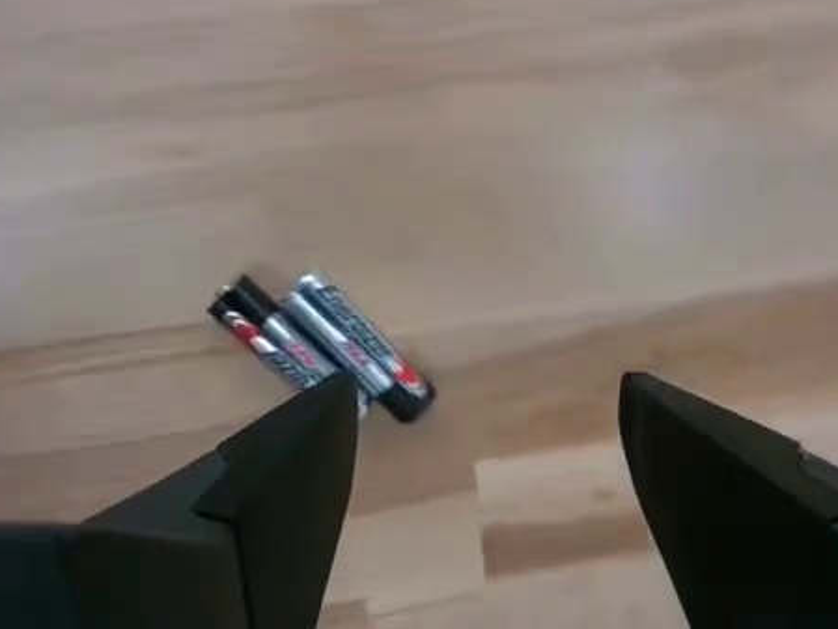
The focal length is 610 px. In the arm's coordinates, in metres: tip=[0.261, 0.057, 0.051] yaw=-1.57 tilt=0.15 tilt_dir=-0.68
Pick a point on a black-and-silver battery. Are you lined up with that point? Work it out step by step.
Black-and-silver battery: pixel (411, 396)
Where the gripper would land: (457, 311)
Error right in the picture ≈ -0.014 m
Error up in the picture ≈ -0.021 m
Picture right, in the arm's axes = (cos(yaw), sin(yaw)) = (cos(-1.57), sin(-1.57)) = (0.001, -1.000)
Picture up, in the arm's axes = (-sin(yaw), cos(yaw)) = (1.000, 0.001)
Move = error right × picture right + error up × picture up = -0.014 × (0.001, -1.000) + (-0.021) × (1.000, 0.001) = (-0.021, 0.014) m
Target = tip + move = (0.261, 0.057) + (-0.021, 0.014) = (0.240, 0.071) m
Length of the move = √((-0.021)² + 0.014²) = 0.025 m
Lined up (within 0.02 m)? 0.025 ≥ 0.02, so no
